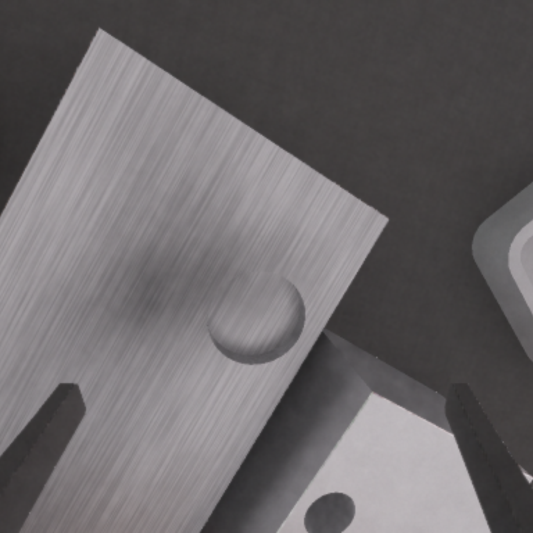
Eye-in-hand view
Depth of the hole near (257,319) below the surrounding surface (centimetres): 1.0
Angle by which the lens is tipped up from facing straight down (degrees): 17
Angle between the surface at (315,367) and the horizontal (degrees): 90
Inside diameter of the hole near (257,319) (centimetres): 4.3
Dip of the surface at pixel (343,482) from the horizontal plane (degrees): 0
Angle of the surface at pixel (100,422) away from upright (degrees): 90
